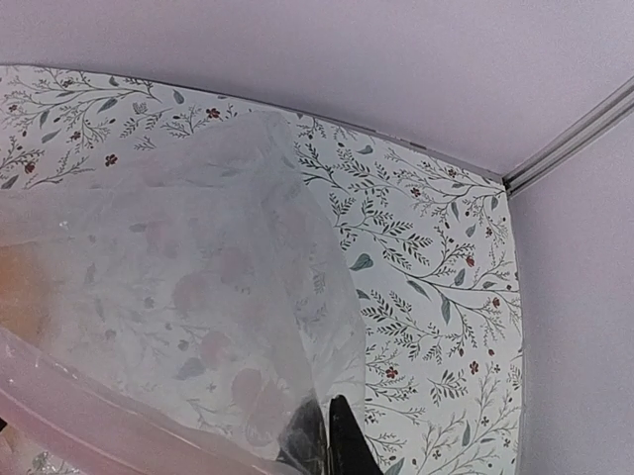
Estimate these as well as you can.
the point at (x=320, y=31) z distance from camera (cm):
34.7
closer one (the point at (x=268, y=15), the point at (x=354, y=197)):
point at (x=268, y=15)
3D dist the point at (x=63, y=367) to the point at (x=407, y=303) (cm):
39.4
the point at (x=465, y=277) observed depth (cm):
43.7
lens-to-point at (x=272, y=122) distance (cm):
43.4
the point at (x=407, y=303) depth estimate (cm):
39.6
